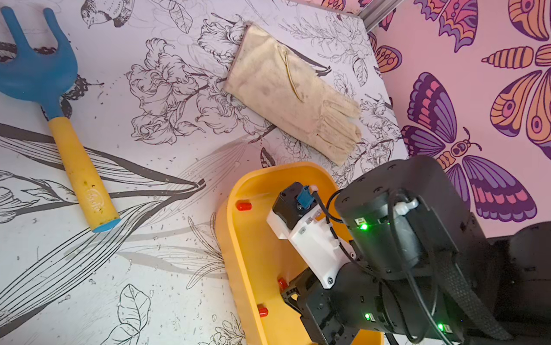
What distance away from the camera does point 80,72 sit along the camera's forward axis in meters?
0.310

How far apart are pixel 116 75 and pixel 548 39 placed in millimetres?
637

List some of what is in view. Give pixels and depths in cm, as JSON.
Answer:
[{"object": "pale glove", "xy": [293, 91], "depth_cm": 47.4}, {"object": "blue fork", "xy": [24, 68], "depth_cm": 26.5}]

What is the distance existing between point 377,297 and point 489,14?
561 millimetres

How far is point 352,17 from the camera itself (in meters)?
0.656

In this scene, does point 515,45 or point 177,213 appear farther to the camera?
point 515,45

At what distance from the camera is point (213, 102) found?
0.390 metres

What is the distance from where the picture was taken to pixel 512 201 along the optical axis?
20.99 inches

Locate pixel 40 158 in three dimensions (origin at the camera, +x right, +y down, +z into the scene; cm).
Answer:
(-21.4, -1.1, 26.7)

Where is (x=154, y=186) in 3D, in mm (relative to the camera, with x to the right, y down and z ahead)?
(-131, 16, 314)

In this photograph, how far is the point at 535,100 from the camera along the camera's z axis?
0.498 m

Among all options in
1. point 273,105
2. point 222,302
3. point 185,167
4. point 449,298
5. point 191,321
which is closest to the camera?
point 449,298

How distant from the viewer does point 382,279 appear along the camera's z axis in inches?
8.63

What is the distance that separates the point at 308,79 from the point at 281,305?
0.336m

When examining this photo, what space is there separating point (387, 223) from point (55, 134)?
287 mm

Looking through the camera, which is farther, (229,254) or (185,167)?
(185,167)

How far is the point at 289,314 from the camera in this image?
0.350m

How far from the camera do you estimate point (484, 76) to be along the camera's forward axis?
55.4cm
